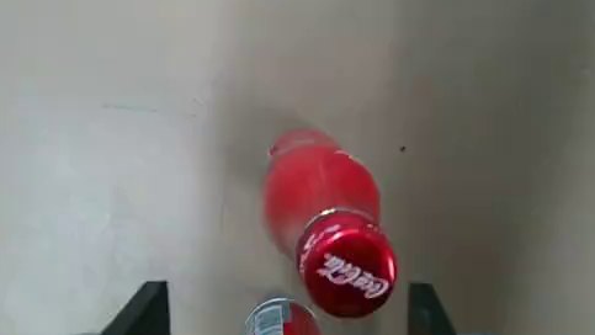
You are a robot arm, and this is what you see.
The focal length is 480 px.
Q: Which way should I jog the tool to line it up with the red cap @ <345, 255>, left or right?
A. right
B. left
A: A. right
